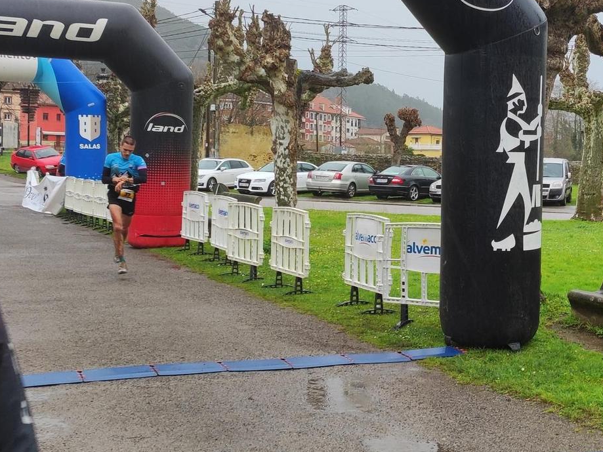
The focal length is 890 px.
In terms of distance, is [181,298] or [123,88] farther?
[123,88]

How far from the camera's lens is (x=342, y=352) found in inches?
337

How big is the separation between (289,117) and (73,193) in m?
6.89

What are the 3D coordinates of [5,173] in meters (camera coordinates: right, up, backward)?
(-14.75, 2.72, -46.99)

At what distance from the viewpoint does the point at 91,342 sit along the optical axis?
9023 mm

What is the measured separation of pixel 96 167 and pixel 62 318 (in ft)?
44.8

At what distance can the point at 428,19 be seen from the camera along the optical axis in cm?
797

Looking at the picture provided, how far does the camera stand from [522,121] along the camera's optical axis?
26.0ft

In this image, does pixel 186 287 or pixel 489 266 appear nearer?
pixel 489 266

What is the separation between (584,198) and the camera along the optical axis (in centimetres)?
2389

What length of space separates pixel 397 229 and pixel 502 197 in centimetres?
323

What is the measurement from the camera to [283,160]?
2040 cm

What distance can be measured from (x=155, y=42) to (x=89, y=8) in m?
1.33

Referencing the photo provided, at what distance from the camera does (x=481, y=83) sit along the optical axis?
790cm

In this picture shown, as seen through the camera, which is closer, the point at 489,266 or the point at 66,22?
the point at 489,266

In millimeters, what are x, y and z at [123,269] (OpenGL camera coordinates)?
(-2636, -640, -13869)

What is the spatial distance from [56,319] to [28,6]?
752 cm

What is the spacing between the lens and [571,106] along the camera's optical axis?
79.6 feet

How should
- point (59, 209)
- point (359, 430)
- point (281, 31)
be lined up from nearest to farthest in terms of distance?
point (359, 430)
point (281, 31)
point (59, 209)

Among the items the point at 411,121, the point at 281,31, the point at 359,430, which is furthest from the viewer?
the point at 411,121

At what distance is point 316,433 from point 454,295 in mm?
2650

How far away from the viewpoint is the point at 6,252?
16.8 metres

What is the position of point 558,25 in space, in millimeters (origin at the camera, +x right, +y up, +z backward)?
(3072, 2401, -10310)
